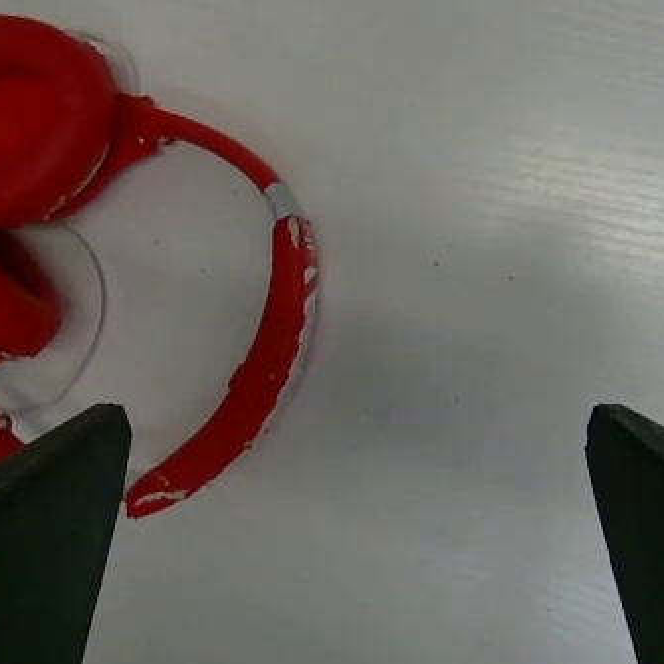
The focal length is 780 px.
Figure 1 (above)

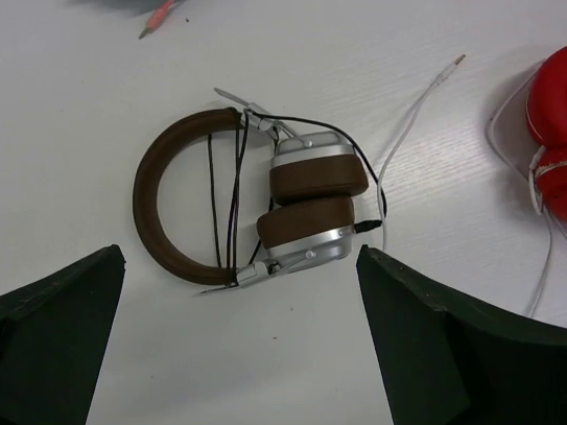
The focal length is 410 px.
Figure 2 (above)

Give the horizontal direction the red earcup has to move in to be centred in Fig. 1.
right
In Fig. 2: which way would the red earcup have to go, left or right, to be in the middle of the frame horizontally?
left
